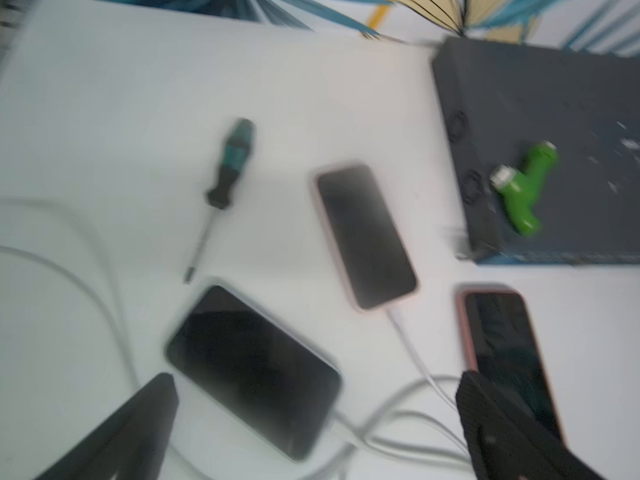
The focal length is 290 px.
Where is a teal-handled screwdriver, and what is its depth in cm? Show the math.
Position in the image: (239, 140)
Edges: (188, 282), (247, 120)
Apparent size = √((247 − 188)² + (282 − 120)²) = 172 px
Physical size ≈ 16.9 cm
Distance from the camera = focal length × physical size ÷ apparent size = 290 × 16.9 ÷ 172 = 28.5 cm
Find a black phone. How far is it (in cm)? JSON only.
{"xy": [497, 332], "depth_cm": 29.0}
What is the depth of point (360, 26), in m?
0.44
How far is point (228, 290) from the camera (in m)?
0.28
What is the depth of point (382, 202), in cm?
32.3
